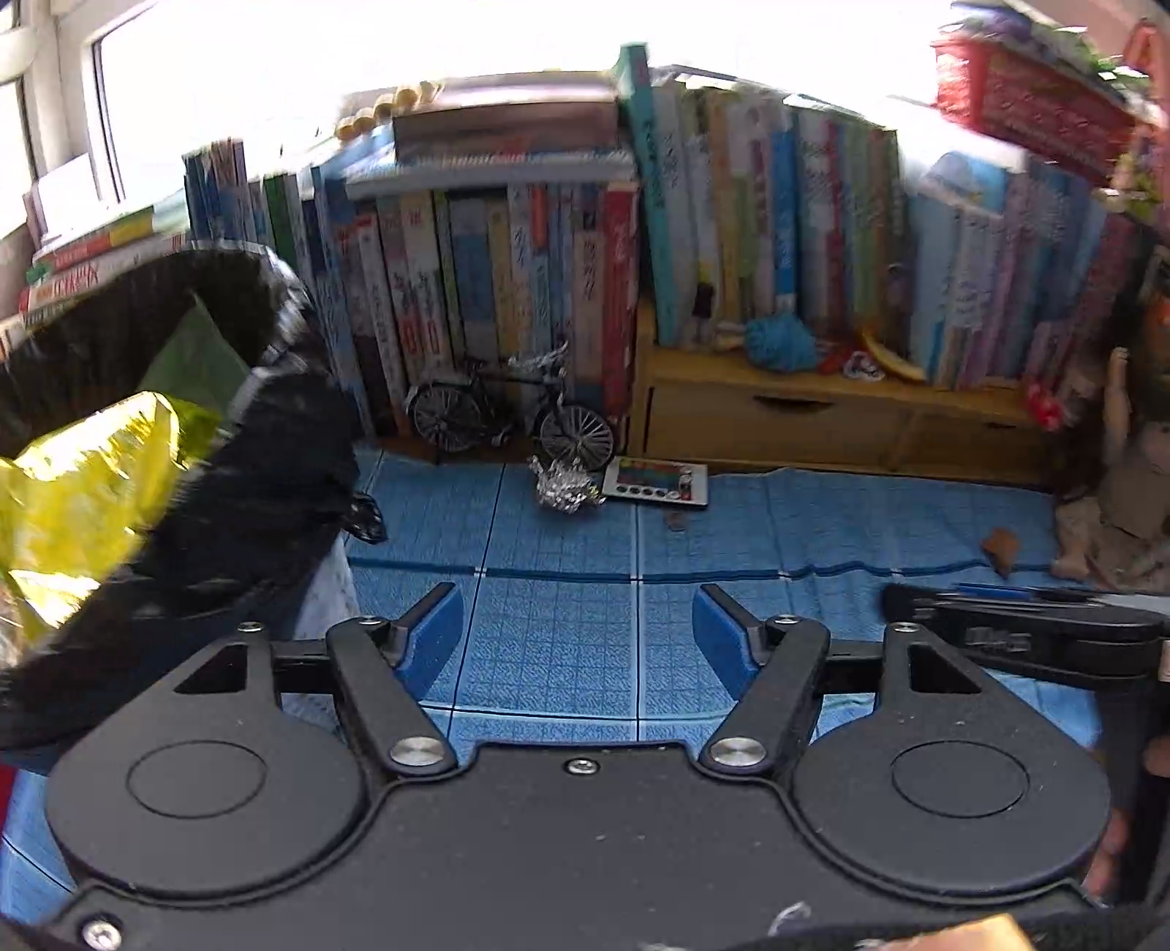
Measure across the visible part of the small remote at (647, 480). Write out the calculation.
Real span ≈ 8.6 cm
Opposite edges: (604, 476), (708, 487)
Apparent span = √((708 - 604)² + (487 - 476)²) = 105 px
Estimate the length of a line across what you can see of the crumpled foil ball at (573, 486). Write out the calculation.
Real span ≈ 5.0 cm
Opposite edges: (536, 483), (599, 489)
Apparent span = √((599 - 536)² + (489 - 483)²) = 63 px
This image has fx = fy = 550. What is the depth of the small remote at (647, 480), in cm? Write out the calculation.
Distance = focal length × real span / apparent span = 550 × 8.6 / 105 = 45.0 cm
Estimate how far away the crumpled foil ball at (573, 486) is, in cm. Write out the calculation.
Distance = focal length × real span / apparent span = 550 × 5.0 / 63 = 43.7 cm
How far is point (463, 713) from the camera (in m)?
0.300
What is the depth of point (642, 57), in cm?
29.2
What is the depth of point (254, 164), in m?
0.306
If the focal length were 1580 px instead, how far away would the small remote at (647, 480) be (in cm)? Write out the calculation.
Distance = focal length × real span / apparent span = 1580 × 8.6 / 105 = 129.4 cm
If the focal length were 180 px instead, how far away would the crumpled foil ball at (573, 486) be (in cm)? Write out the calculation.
Distance = focal length × real span / apparent span = 180 × 5.0 / 63 = 14.3 cm
